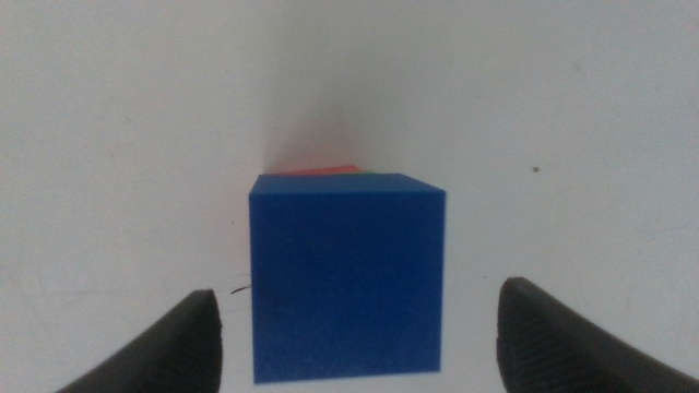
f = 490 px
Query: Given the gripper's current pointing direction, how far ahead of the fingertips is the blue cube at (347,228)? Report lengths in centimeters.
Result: ~5.1 centimeters
